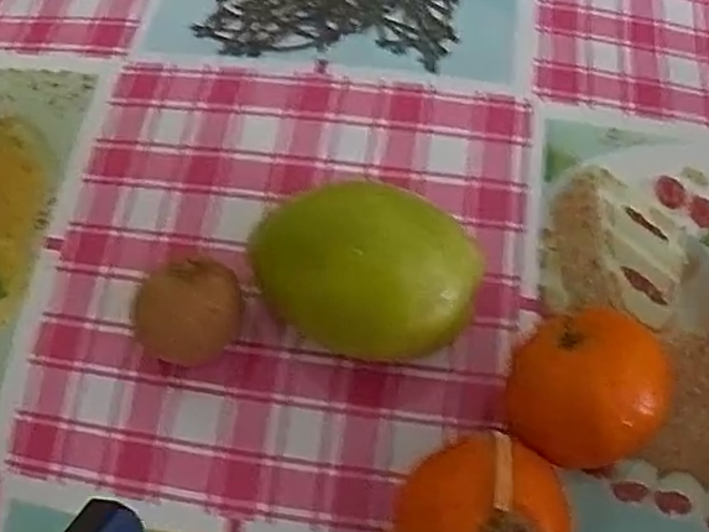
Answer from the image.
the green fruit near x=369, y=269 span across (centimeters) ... 5.2
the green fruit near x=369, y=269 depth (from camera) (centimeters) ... 15.5
